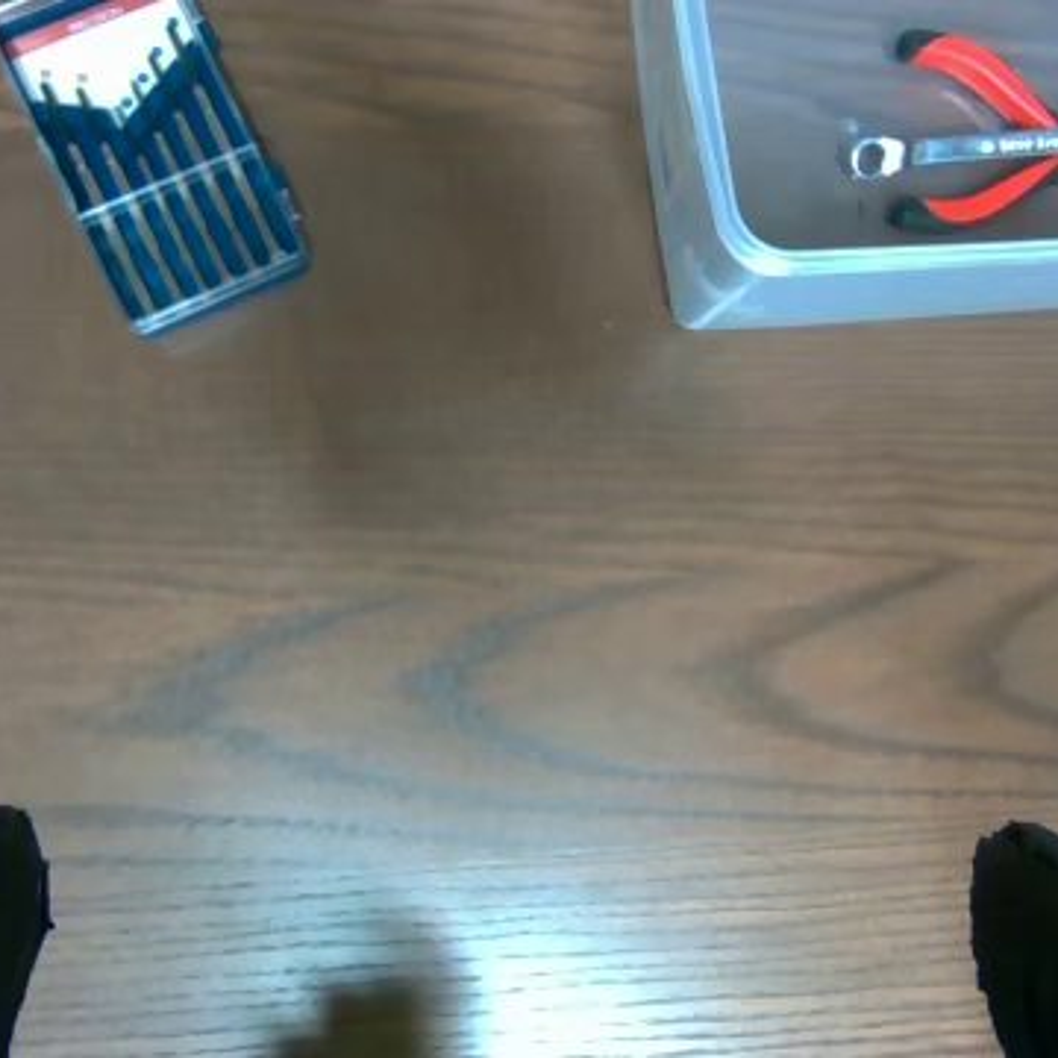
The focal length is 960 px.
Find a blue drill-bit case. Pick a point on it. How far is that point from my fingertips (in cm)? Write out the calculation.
Where the fingertips would meet: at (502, 868), depth ~ 9.5 cm
Blue drill-bit case: at (174, 189), depth ~ 34.5 cm
Forward = object depth - fingertip depth = 34.5 - 9.5 = 25.0 cm
Right of the fingertips ~ -12.2 cm
Down from the fingertips ~ -15.7 cm
Total distance = sqrt(forward**2 + right**2 + down**2) = sqrt(25.0**2 + (-12.2)**2 + (-15.7)**2) = 31.9 cm
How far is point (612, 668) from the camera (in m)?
0.354
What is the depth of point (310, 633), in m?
0.343
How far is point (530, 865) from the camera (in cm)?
34.3
